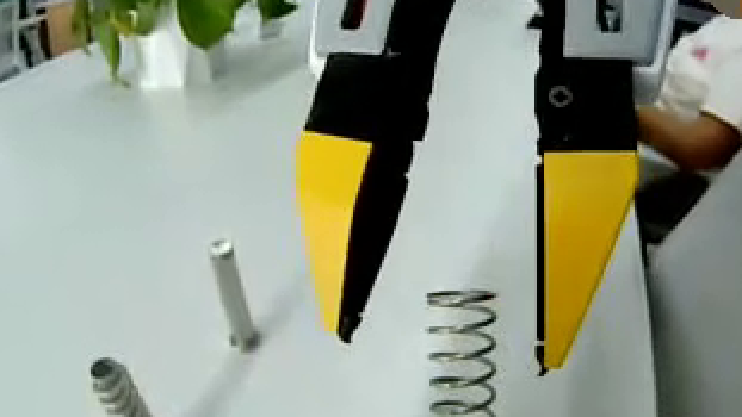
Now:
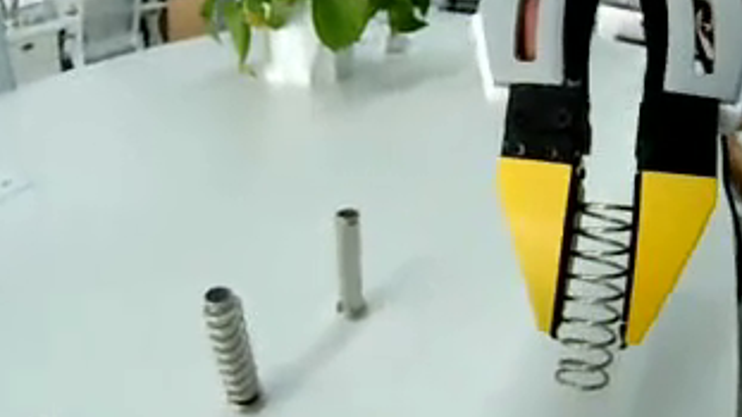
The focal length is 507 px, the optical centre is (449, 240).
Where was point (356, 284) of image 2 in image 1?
[244, 314]
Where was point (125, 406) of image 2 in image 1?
out of view
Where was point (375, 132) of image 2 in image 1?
[253, 130]
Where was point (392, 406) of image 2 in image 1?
out of view
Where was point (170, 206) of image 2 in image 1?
[56, 251]
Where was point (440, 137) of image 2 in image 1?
hidden
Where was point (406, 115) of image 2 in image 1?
[283, 106]
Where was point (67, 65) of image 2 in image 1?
out of view
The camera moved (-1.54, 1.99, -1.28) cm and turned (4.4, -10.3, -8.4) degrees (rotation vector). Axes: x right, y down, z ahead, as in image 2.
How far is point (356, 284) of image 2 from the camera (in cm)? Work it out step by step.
Match in image 1: (244, 314)
Lens distortion: too large to triangulate
Depth by eye ≈ 24.9 cm
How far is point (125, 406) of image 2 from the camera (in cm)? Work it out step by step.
Match in image 1: out of view, so can't triangulate
Depth by eye ≈ 18.2 cm
